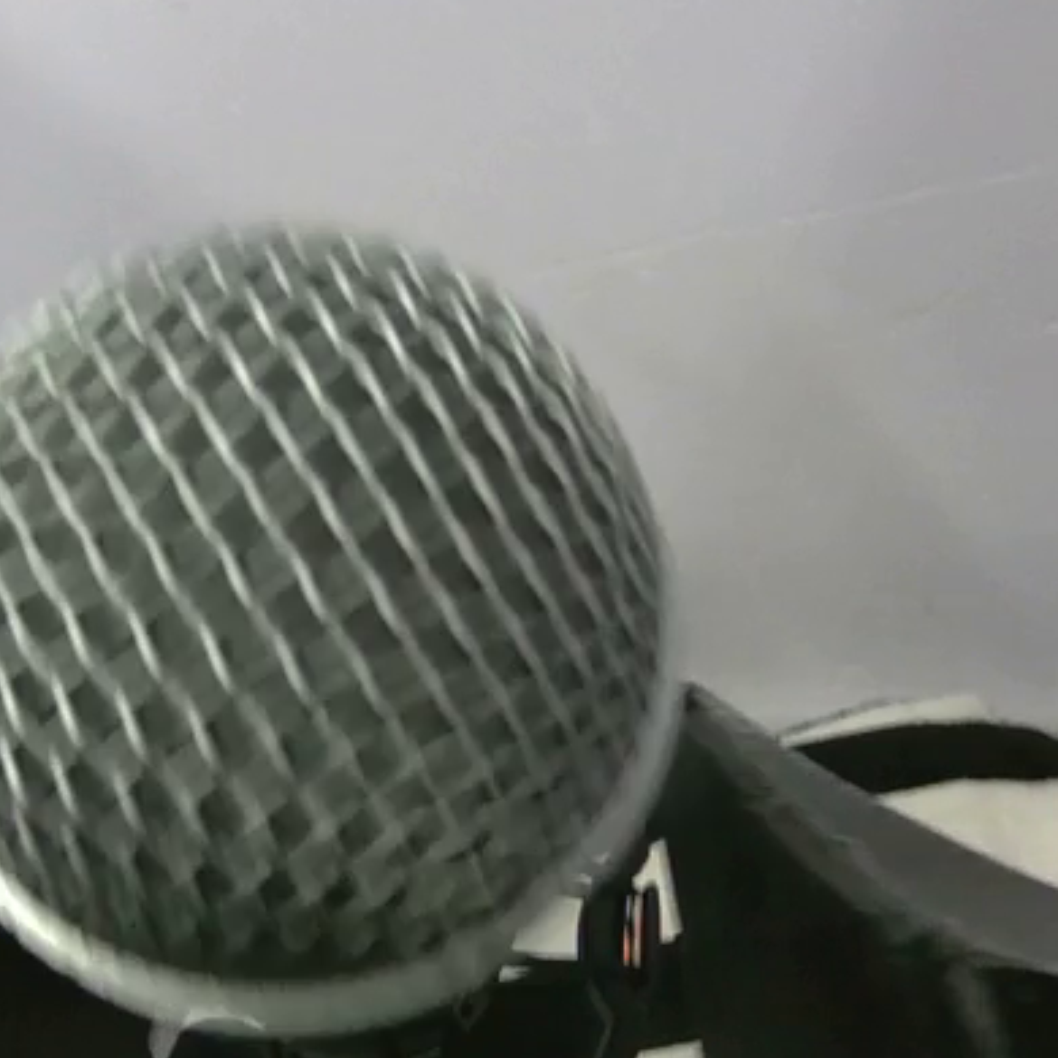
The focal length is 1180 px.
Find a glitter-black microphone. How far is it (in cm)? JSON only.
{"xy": [291, 679], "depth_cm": 7.1}
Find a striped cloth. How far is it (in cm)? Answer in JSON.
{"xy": [977, 774], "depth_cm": 45.2}
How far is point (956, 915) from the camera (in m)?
0.076
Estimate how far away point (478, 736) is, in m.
0.074
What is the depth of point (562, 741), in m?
0.078
